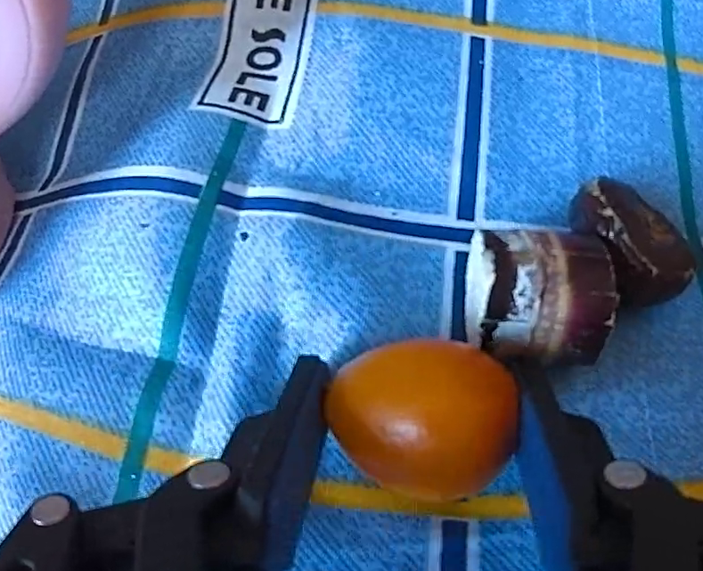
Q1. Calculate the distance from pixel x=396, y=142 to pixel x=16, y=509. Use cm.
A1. 15.3 centimetres

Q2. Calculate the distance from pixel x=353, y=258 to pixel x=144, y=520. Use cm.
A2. 9.5 centimetres

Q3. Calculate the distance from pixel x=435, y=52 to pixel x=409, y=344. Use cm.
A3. 11.3 centimetres

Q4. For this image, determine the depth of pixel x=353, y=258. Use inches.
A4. 5.9 inches

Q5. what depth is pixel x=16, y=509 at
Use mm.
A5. 107 millimetres

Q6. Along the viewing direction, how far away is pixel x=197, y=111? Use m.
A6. 0.173 metres

